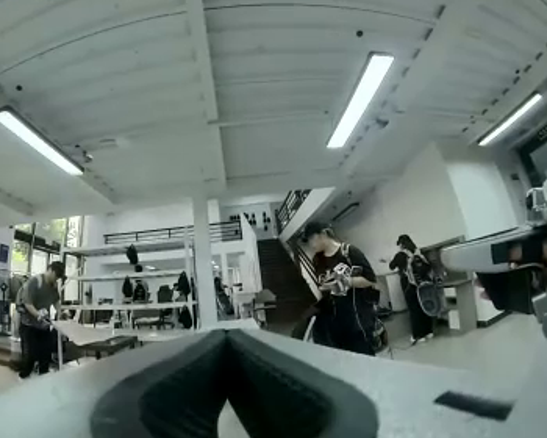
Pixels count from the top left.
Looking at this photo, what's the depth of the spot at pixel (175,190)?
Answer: 3.687 meters
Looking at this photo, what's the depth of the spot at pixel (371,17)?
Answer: 1.578 meters
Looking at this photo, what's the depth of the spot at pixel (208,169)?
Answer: 3.480 meters
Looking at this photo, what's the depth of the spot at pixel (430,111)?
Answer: 2.942 meters
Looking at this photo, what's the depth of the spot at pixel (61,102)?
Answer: 1.560 meters
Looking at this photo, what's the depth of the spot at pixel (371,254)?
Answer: 5.629 meters
